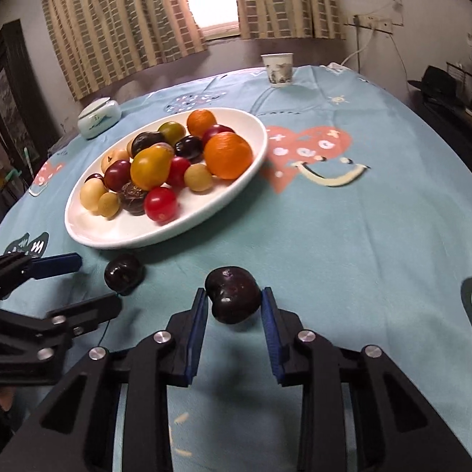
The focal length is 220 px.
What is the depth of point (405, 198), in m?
0.158
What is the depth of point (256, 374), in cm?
11.2
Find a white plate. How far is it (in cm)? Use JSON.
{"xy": [202, 215], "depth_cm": 16.0}
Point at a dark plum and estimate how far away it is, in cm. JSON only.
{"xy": [233, 299], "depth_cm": 10.8}
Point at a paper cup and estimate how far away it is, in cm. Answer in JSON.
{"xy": [276, 70], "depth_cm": 38.2}
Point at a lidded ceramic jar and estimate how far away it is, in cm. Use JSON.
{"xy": [98, 114], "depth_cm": 44.4}
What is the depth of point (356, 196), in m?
0.175
